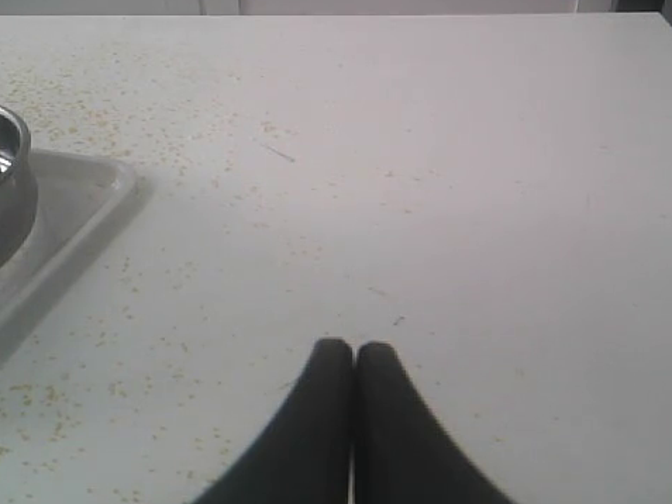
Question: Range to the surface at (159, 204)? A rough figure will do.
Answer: 46 cm

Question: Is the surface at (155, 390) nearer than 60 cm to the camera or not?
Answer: yes

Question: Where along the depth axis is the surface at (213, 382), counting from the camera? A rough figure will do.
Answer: 34 cm

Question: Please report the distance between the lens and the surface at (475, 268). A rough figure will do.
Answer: 40 cm

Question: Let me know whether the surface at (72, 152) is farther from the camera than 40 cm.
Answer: yes

